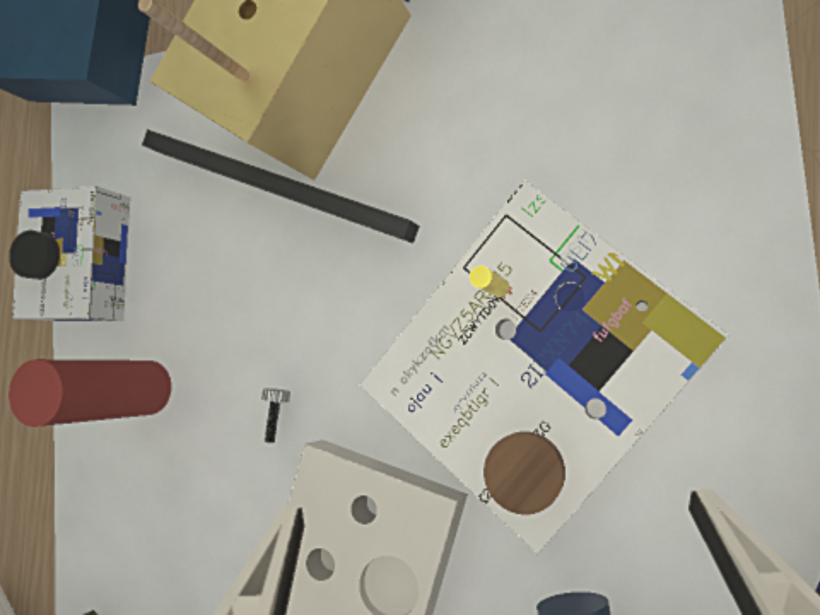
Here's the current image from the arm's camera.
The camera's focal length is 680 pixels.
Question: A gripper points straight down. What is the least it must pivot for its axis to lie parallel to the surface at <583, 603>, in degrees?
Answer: 0

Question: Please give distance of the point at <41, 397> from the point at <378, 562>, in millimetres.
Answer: 175

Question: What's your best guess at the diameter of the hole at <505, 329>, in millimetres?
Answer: 10

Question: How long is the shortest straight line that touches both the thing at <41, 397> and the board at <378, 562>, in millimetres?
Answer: 97

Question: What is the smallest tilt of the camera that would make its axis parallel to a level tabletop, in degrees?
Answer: 70

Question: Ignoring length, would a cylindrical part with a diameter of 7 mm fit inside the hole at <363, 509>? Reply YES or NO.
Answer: YES.

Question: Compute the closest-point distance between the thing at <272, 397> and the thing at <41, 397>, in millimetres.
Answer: 63

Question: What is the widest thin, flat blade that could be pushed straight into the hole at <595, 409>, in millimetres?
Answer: 9

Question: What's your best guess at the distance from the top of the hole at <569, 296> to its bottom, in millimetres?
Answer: 4

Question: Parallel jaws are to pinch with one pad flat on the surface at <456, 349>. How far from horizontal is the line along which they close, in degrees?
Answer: 90

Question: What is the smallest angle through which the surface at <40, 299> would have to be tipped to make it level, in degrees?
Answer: 0

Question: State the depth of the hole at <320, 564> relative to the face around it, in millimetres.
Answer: 16

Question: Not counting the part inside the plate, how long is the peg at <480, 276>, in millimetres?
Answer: 41

